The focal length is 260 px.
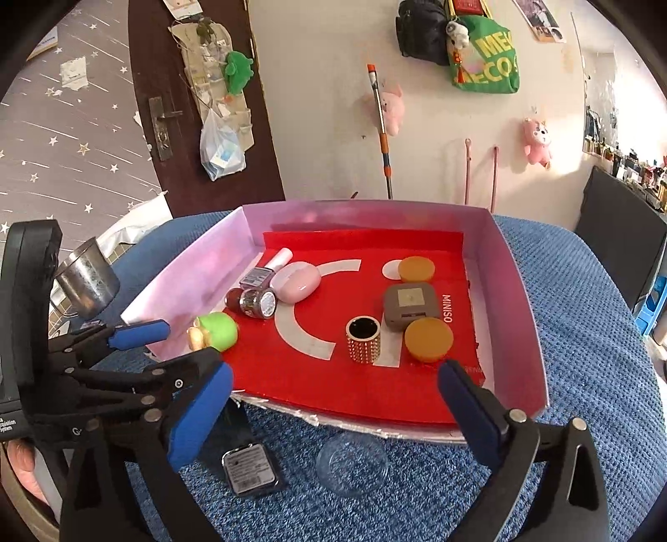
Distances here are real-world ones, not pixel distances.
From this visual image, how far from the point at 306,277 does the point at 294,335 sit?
0.06 meters

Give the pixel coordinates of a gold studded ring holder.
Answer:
[363,340]

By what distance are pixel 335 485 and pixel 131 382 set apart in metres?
0.13

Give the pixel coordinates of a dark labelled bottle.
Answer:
(250, 469)

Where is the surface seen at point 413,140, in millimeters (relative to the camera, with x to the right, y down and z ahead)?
(388, -730, 1058)

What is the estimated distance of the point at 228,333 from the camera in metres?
0.21

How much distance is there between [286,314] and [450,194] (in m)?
1.25

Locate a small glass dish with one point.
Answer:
(352, 462)

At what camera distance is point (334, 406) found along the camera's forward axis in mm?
170

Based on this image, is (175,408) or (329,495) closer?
(175,408)

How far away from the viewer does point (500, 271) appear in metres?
0.19

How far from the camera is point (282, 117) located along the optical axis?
3.842 feet

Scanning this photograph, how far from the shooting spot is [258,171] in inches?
48.49

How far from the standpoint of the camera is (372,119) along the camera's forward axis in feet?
3.46

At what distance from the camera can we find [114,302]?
0.33 m

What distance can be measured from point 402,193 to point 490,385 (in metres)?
1.28

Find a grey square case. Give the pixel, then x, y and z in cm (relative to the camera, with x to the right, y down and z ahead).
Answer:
(410, 304), at (6.4, 1.3, 20.9)

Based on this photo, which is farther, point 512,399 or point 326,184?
point 326,184

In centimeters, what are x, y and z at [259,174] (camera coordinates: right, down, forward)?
(-40.8, -62.3, 125.0)

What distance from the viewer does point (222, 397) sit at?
0.10 m

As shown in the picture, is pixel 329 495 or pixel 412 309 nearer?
pixel 329 495
